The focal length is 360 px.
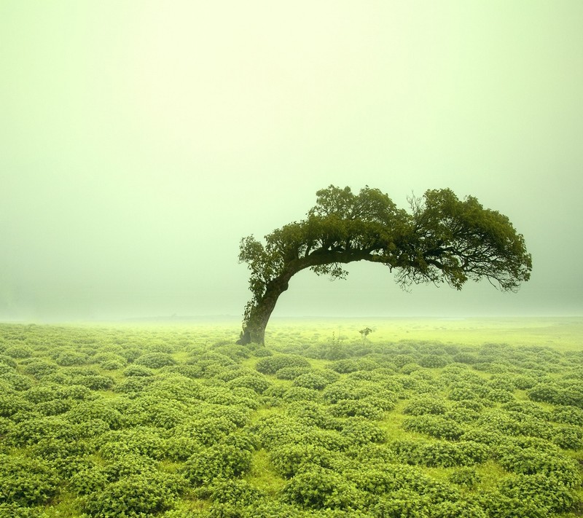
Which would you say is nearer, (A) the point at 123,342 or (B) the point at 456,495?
(B) the point at 456,495

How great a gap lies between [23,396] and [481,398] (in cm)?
2272

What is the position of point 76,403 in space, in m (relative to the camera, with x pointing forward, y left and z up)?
(16.61, 9.85, -6.63)

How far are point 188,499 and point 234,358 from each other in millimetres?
18709

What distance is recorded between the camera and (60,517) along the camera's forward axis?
30.3ft

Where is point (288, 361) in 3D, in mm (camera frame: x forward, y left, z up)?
(27266, 246, -7717)

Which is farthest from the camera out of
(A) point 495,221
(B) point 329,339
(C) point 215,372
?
(B) point 329,339

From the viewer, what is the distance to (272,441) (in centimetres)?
1395

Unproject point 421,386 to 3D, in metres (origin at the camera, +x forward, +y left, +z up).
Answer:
(21.97, -7.87, -7.72)

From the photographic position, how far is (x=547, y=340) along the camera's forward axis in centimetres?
5112

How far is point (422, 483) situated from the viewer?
10664 millimetres

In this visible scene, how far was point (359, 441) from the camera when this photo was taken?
46.4 ft

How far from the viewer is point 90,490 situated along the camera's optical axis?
10.2 m

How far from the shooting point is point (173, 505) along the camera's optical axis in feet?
32.6

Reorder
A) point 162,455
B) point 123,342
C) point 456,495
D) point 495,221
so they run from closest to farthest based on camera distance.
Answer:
1. point 456,495
2. point 162,455
3. point 495,221
4. point 123,342

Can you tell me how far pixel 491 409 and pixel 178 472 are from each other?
14984 millimetres

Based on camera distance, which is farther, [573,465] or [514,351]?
[514,351]

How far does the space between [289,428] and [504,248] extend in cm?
2513

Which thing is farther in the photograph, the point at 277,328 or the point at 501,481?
the point at 277,328

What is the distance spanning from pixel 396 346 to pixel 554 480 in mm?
29339

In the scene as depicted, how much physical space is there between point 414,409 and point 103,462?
527 inches

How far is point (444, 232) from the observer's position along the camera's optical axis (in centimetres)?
3066

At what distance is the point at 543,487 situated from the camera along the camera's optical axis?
34.2 feet
